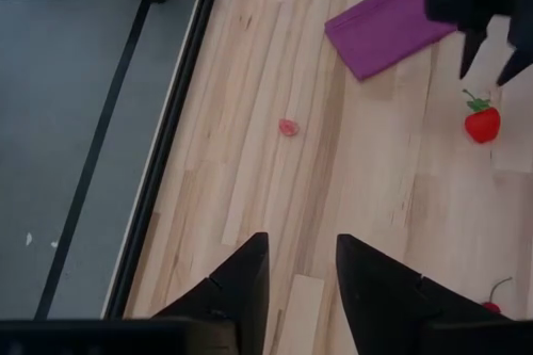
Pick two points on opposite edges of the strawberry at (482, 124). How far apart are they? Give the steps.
True span: about 5.4 cm
Endpoints: (481, 99), (483, 142)
Apparent span = sqrt((483 - 481)^2 + (142 - 99)^2) = 43 px
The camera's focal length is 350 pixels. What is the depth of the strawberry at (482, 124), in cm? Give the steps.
Depth = focal length * true span / apparent span = 350 * 5.4 / 43 = 44.0 cm
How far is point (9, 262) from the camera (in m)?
1.683
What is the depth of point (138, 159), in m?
1.520
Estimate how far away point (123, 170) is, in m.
1.637
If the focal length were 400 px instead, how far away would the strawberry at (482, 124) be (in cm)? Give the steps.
Depth = focal length * true span / apparent span = 400 * 5.4 / 43 = 50.2 cm
